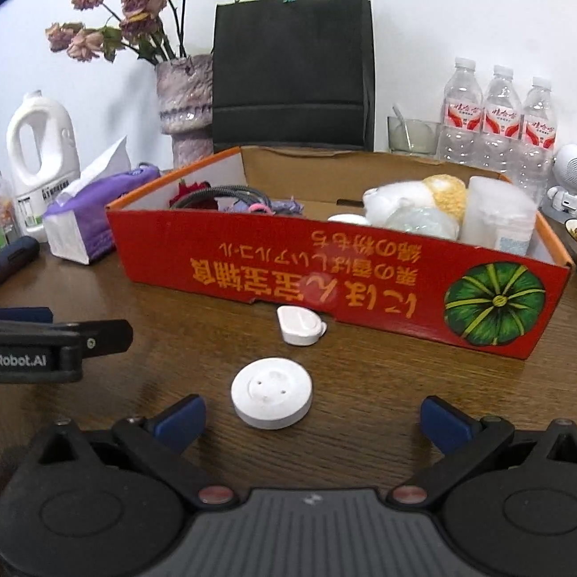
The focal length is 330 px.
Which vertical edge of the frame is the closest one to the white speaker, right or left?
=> Right
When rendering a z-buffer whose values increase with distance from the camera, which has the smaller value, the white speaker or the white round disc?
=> The white round disc
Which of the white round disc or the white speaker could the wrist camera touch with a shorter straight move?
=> The white round disc
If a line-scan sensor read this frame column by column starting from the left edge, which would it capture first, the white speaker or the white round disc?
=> The white round disc
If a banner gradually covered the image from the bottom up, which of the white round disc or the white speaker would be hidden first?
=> The white round disc
